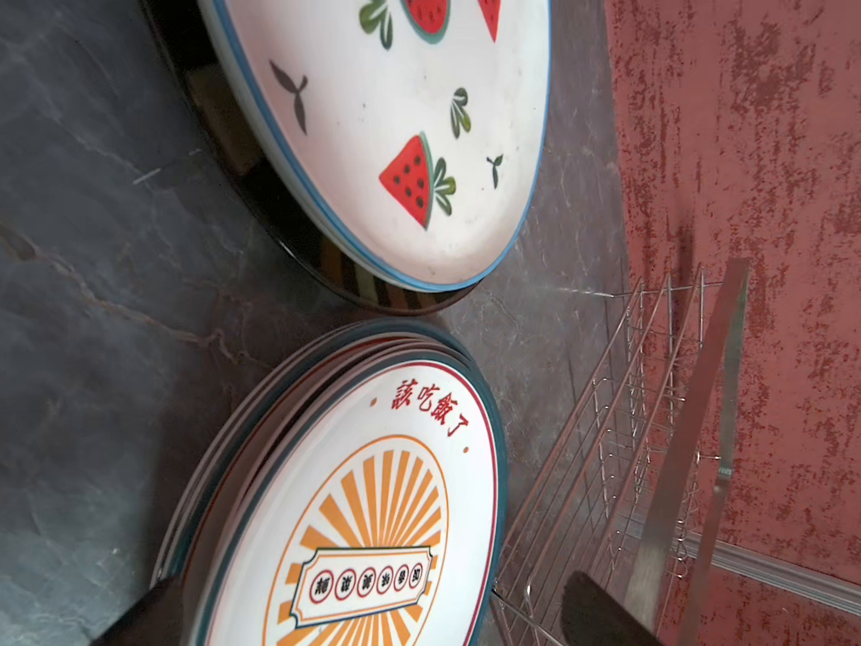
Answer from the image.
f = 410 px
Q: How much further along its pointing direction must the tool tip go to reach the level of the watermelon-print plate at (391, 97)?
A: ~4.6 inches
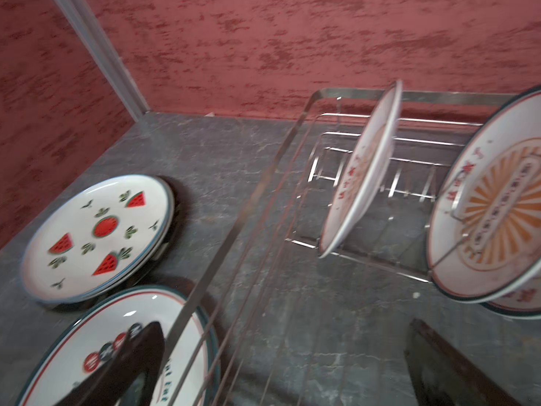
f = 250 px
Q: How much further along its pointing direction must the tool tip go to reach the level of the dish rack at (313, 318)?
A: ~5.0 inches
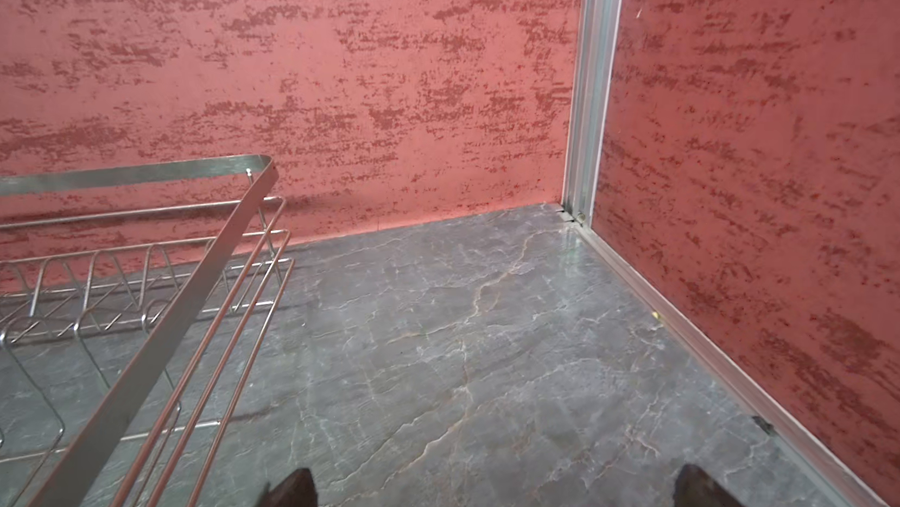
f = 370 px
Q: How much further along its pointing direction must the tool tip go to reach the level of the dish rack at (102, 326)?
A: ~8.3 inches
